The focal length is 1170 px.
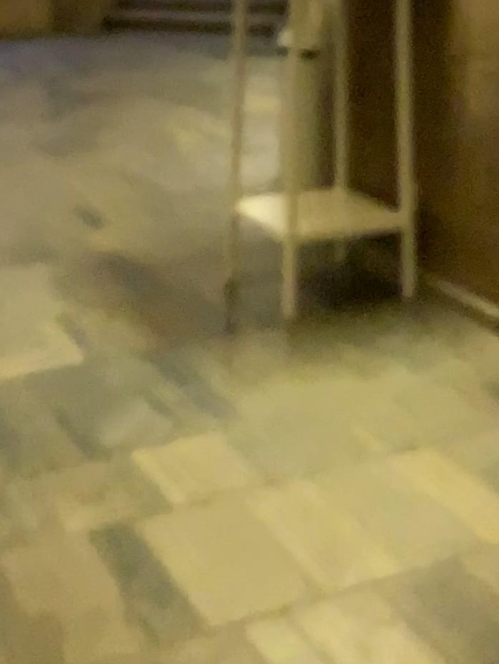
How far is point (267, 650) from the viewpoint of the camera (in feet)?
7.35

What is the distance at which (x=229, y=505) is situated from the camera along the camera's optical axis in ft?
8.95

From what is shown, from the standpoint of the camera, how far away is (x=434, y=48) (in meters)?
3.88

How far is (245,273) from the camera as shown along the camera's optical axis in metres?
4.19

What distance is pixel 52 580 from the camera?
2.45 metres

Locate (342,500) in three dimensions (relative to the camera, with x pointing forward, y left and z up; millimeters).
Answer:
(2750, -214, -382)

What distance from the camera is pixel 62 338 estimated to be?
3651mm

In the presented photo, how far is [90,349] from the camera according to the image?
3569mm

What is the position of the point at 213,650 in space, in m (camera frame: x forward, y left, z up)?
(2.24, 0.07, -0.58)

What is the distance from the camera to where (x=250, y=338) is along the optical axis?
12.0ft

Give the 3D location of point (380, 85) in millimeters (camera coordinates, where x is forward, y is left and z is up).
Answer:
(4122, -469, 878)

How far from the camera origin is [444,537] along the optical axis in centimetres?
260
